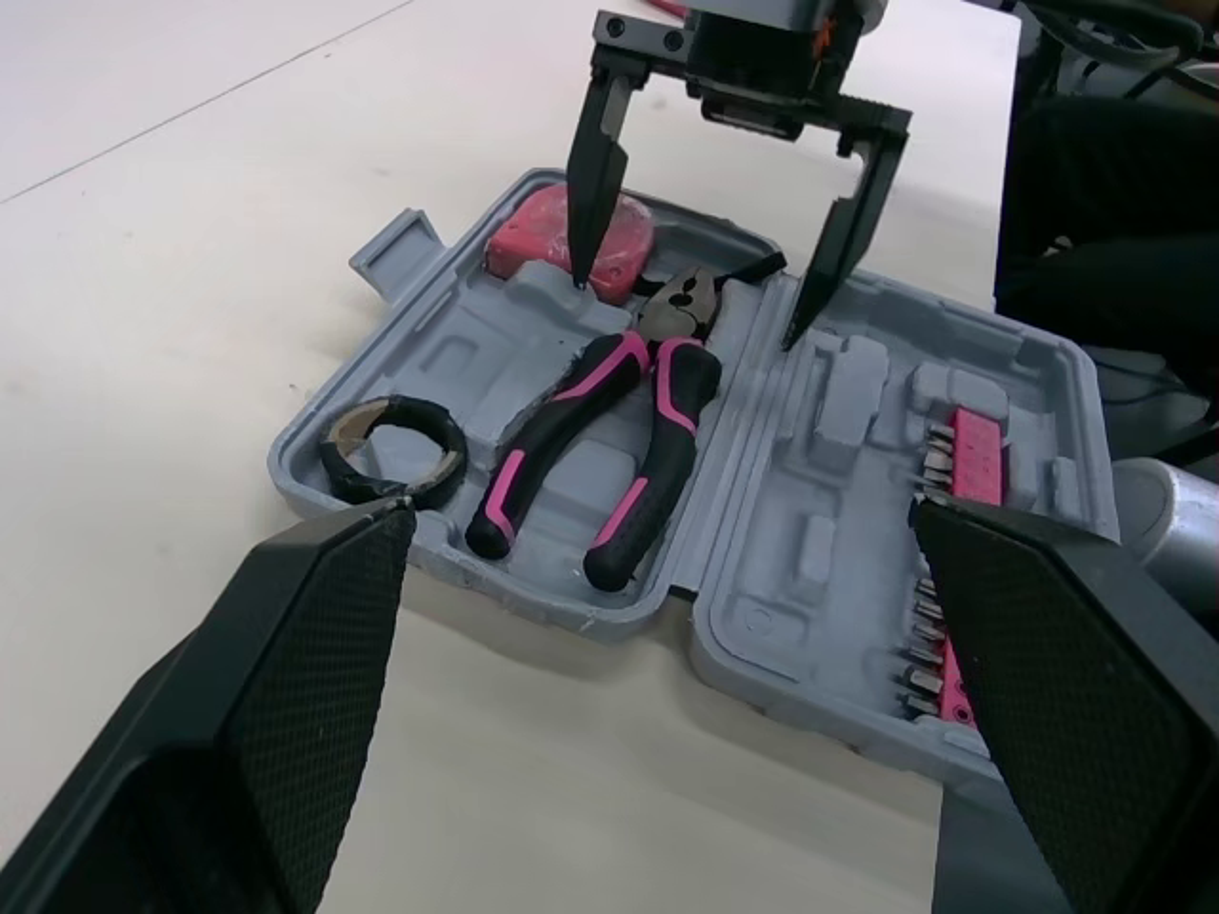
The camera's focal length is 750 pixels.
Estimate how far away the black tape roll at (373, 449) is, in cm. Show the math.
Real size: about 4.3 cm
Edge pixels: (320, 445), (466, 456)
Apparent size = sqrt((466 - 320)^2 + (456 - 445)^2) = 146 px
Distance = focal length * real size / apparent size = 750 * 4.3 / 146 = 22.1 cm
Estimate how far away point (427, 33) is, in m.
0.465
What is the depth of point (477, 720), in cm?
19.2
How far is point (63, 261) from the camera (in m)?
0.286
